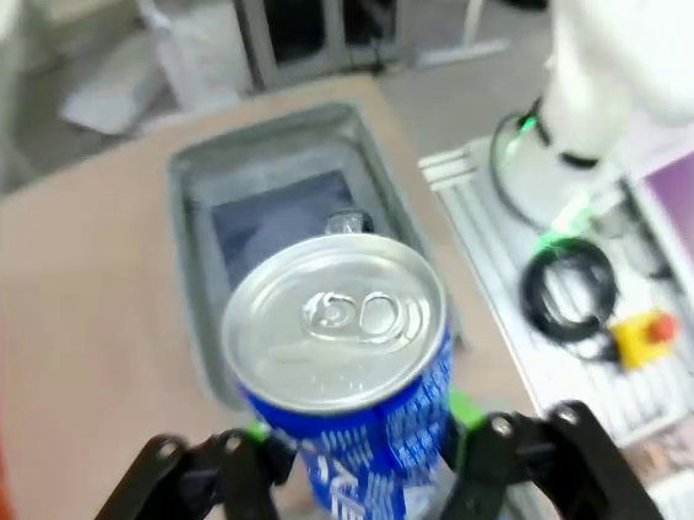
Taking depth into account, what's the distance between the spot at pixel x=186, y=210 and the spot at pixel x=271, y=437? Roughly is fine. Answer: 16 inches
Taking depth into account, what's the distance between the spot at pixel x=259, y=84 and the spot at pixel x=14, y=160? Roughly is fine. Answer: 42 inches
Taking depth into account, what's the distance between the spot at pixel x=583, y=41 and the spot at pixel x=358, y=71? Roughly is fine. Answer: 55 inches
